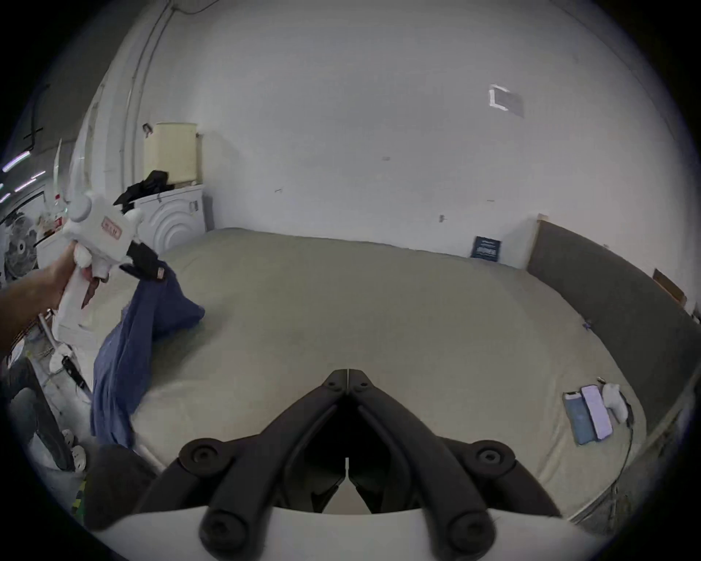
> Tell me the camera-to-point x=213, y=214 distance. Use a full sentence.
In camera coordinates, point x=213, y=214 has a depth of 132.3 centimetres.
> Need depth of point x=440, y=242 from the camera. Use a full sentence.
Point x=440, y=242 is at a depth of 108.5 centimetres.
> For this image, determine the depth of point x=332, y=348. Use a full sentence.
The depth of point x=332, y=348 is 40.5 centimetres.
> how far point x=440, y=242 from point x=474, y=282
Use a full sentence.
Measured in 3D, the distance from point x=440, y=242 to point x=474, y=282 is 42.9 centimetres.
